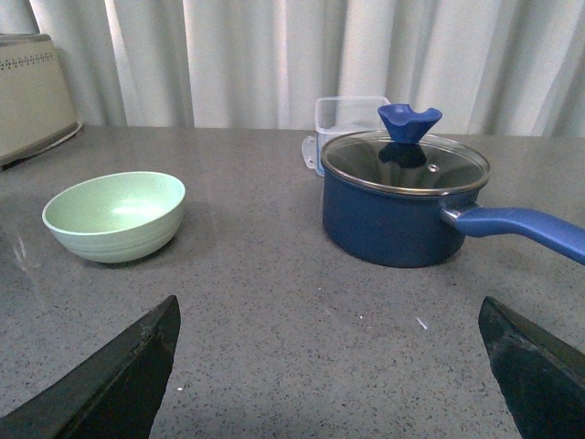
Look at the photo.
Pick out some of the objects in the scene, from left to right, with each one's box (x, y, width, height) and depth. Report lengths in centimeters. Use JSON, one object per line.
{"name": "light green bowl", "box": [42, 172, 144, 91], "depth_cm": 43.3}
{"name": "clear plastic container", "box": [313, 96, 76, 80], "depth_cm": 73.6}
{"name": "blue pot with lid", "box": [321, 104, 264, 164], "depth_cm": 31.8}

